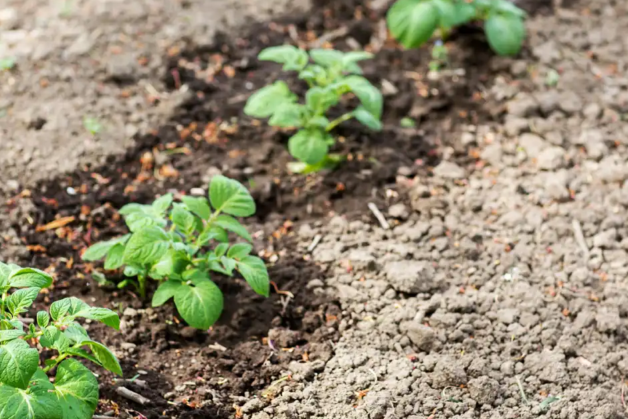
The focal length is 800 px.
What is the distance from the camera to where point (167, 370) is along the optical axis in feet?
9.08

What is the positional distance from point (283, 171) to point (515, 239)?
3.39ft

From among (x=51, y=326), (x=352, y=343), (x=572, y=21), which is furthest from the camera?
(x=572, y=21)

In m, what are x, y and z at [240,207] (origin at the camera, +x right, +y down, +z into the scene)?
(-0.26, -0.01, 2.86)

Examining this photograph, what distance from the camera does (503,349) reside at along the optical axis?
113 inches

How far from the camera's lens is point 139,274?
2876 mm

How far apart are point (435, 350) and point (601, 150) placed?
4.63ft

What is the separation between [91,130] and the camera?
351cm

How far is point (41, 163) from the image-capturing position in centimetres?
337

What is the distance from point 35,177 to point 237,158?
2.84 ft

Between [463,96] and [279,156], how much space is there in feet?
3.27

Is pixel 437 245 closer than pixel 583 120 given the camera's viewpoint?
Yes

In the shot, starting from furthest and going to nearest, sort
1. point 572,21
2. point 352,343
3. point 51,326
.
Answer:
point 572,21, point 352,343, point 51,326

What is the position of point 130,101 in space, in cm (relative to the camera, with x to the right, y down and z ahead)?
(-86, -51, 369)

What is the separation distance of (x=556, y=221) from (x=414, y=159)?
672mm

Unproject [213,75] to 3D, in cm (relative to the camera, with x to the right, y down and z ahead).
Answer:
(-50, -66, 390)

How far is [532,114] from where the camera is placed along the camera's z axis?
12.6 ft

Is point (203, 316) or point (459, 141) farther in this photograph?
point (459, 141)

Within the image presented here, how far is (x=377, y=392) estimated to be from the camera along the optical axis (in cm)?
267

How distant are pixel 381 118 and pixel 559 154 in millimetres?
823

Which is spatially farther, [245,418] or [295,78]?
[295,78]

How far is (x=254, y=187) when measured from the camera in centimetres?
342

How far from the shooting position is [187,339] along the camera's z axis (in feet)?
9.47
